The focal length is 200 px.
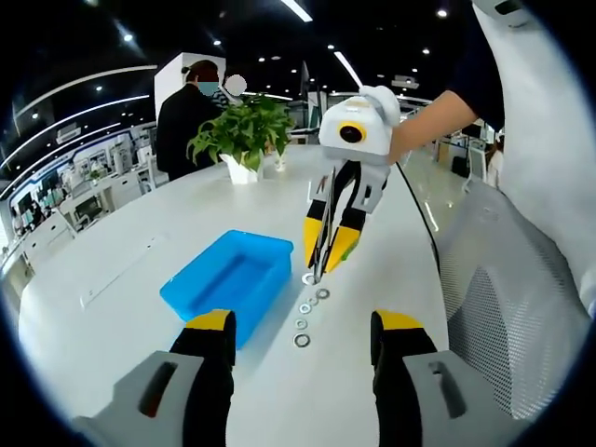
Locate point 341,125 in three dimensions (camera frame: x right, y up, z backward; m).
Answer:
(0.038, 0.096, -0.170)

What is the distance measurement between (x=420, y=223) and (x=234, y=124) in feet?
2.146

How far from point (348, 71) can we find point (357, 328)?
520.6cm

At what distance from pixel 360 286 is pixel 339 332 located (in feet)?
0.277

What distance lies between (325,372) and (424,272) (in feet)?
0.734

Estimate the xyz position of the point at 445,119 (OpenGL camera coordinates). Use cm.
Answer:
(22.6, 16.5, -21.4)

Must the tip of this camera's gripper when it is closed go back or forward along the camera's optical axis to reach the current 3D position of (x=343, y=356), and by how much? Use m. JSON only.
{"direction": "forward", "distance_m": 0.060}

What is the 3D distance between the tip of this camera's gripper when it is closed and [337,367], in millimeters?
110

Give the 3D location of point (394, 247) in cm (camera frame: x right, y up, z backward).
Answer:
(17.6, -4.3, -34.1)

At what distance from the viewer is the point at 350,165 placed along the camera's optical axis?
223 mm

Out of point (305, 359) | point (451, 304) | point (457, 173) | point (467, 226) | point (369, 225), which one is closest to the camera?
point (305, 359)

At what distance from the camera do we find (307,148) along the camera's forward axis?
60.30 inches

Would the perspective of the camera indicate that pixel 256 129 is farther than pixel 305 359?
Yes

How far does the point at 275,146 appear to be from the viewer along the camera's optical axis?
66.8 cm

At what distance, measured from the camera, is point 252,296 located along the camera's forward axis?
0.653 feet

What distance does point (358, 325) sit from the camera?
210 mm

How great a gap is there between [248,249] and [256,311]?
128mm

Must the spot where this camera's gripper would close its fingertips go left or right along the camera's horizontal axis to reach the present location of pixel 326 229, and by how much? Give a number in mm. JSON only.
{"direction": "right", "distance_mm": 21}

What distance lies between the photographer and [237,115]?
1.957 ft

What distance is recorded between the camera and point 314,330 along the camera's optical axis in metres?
0.210

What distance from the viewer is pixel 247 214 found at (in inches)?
19.27

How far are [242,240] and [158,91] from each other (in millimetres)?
4031

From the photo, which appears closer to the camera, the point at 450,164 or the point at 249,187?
the point at 249,187

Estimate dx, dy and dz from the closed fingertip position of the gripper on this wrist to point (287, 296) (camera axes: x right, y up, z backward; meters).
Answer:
(-0.023, -0.042, -0.144)

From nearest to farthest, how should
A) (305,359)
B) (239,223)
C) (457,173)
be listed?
(305,359), (239,223), (457,173)

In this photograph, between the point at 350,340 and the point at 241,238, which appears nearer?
the point at 350,340

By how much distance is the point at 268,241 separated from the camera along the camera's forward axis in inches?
11.51
